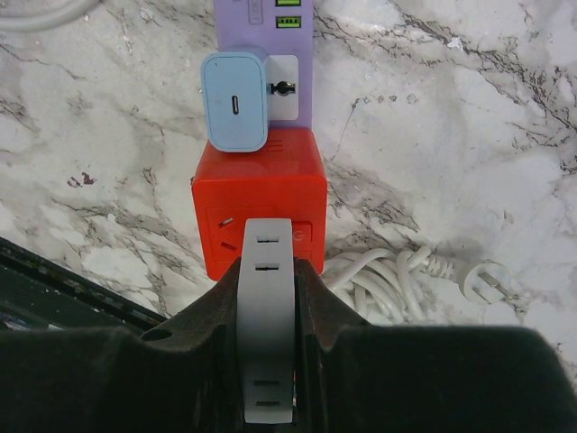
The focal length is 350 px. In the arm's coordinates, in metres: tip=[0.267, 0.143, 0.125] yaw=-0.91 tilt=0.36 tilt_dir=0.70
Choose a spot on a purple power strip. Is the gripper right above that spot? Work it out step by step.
Purple power strip: at (302, 81)
Going straight down, the gripper lands at: (277, 265)
Offset right in the picture ~ 0.011 m
Offset up in the picture ~ 0.062 m
Picture right, in the arm's axes = (cos(yaw), sin(yaw)) = (cos(-0.91), sin(-0.91)) = (0.614, -0.790)
Picture up, in the arm's axes = (-sin(yaw), cos(yaw)) = (0.790, 0.614)
Move = offset right * picture right + offset up * picture up = 0.011 * (0.614, -0.790) + 0.062 * (0.790, 0.614) = (0.056, 0.029) m
New position = tip + move = (0.267, 0.143) + (0.056, 0.029) = (0.323, 0.172) m
Length of the move = sqrt(0.056**2 + 0.029**2) = 0.063 m
Lined up (within 0.02 m)? 0.063 >= 0.02, so no
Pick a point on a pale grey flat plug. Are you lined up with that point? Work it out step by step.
Pale grey flat plug: at (268, 343)
Going straight down, the gripper lands at: (277, 265)
Offset right in the picture ~ 0.001 m
Offset up in the picture ~ 0.014 m, ignoring height (the point only appears below the landing spot because of the viewpoint)
Picture right, in the arm's axes = (cos(yaw), sin(yaw)) = (cos(-0.91), sin(-0.91)) = (0.614, -0.790)
Picture up, in the arm's axes = (-sin(yaw), cos(yaw)) = (0.790, 0.614)
Move = offset right * picture right + offset up * picture up = 0.001 * (0.614, -0.790) + 0.014 * (0.790, 0.614) = (0.012, 0.008) m
New position = tip + move = (0.267, 0.143) + (0.012, 0.008) = (0.279, 0.151) m
Length of the move = sqrt(0.012**2 + 0.008**2) = 0.014 m
Lined up (within 0.02 m)? 0.014 < 0.02, so yes
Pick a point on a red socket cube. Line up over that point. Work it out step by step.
Red socket cube: at (261, 198)
Going straight down, the gripper lands at: (277, 265)
Offset right in the picture ~ -0.007 m
Offset up in the picture ~ 0.022 m
Picture right, in the arm's axes = (cos(yaw), sin(yaw)) = (cos(-0.91), sin(-0.91)) = (0.614, -0.790)
Picture up, in the arm's axes = (-sin(yaw), cos(yaw)) = (0.790, 0.614)
Move = offset right * picture right + offset up * picture up = -0.007 * (0.614, -0.790) + 0.022 * (0.790, 0.614) = (0.013, 0.019) m
New position = tip + move = (0.267, 0.143) + (0.013, 0.019) = (0.280, 0.162) m
Length of the move = sqrt(0.013**2 + 0.019**2) = 0.023 m
Lined up to begin with (within 0.02 m)? 0.023 >= 0.02, so no
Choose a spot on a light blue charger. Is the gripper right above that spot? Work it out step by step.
Light blue charger: at (236, 100)
Going straight down, the gripper lands at: (277, 265)
Offset right in the picture ~ -0.018 m
Offset up in the picture ~ 0.061 m
Picture right, in the arm's axes = (cos(yaw), sin(yaw)) = (cos(-0.91), sin(-0.91)) = (0.614, -0.790)
Picture up, in the arm's axes = (-sin(yaw), cos(yaw)) = (0.790, 0.614)
Move = offset right * picture right + offset up * picture up = -0.018 * (0.614, -0.790) + 0.061 * (0.790, 0.614) = (0.037, 0.052) m
New position = tip + move = (0.267, 0.143) + (0.037, 0.052) = (0.304, 0.195) m
Length of the move = sqrt(0.037**2 + 0.052**2) = 0.064 m
Lined up (within 0.02 m)? 0.064 >= 0.02, so no
